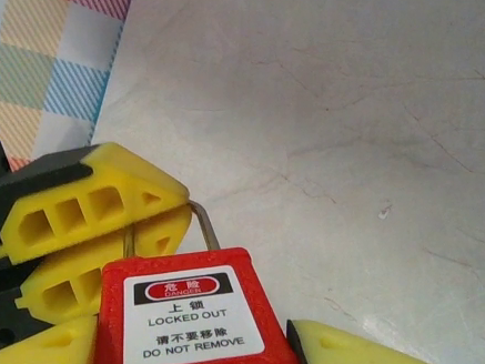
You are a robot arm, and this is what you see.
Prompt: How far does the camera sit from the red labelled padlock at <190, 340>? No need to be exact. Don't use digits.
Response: three inches

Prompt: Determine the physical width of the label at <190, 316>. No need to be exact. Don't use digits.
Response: one inch

